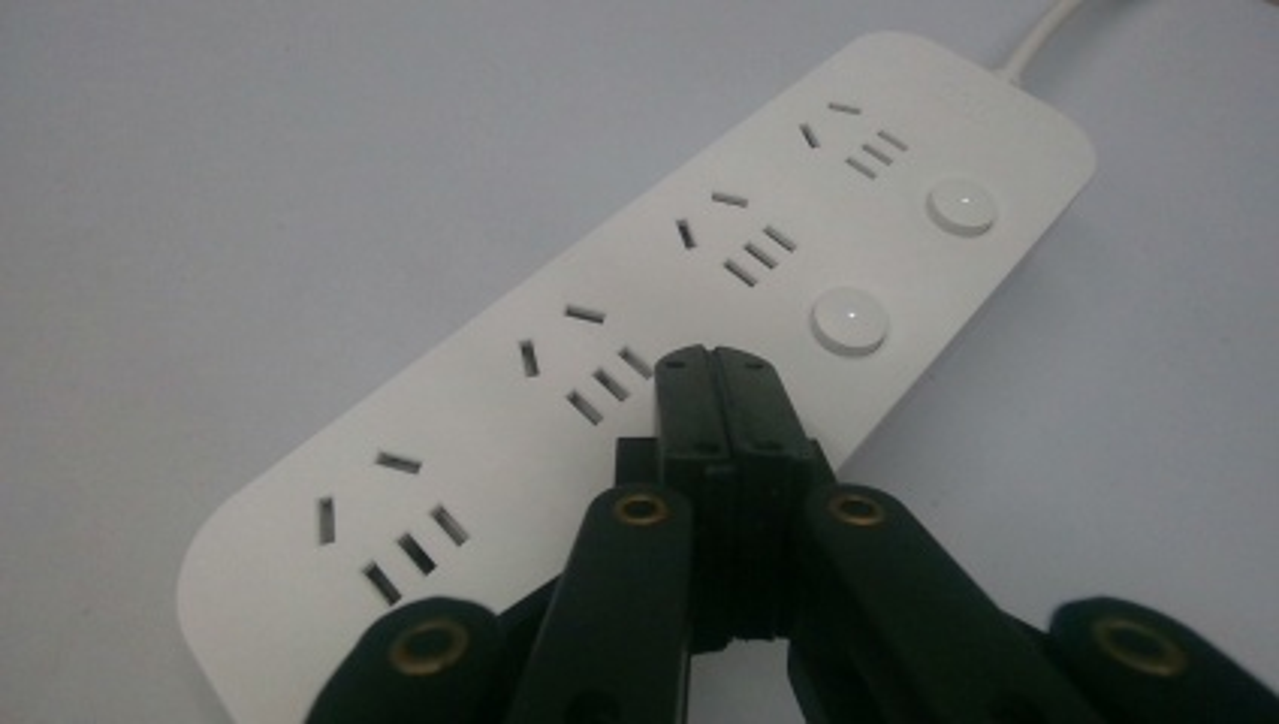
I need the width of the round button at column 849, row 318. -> Width-wise, the round button at column 849, row 318 comes in at 0.6 inches.
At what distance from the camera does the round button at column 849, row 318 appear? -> By my estimate, the round button at column 849, row 318 is 4.9 inches from the camera.
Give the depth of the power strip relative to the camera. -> The power strip is at a depth of 5.3 inches.
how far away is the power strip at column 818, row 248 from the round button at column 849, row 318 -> Going straight from the round button at column 849, row 318 to the power strip at column 818, row 248 covers 0.7 inches.
